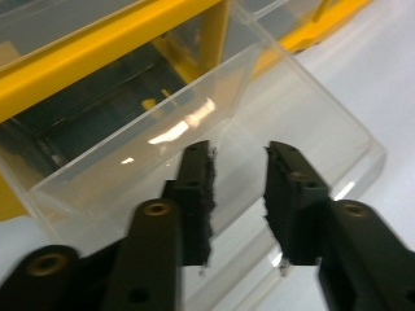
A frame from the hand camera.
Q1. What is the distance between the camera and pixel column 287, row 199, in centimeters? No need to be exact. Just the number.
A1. 8

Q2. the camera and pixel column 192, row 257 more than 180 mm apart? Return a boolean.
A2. False

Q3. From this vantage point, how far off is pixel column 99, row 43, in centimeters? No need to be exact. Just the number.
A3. 10

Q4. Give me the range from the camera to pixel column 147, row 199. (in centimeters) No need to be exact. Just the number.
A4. 20

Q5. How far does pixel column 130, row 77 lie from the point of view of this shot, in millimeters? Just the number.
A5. 204

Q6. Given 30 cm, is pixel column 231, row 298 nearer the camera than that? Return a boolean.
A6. True

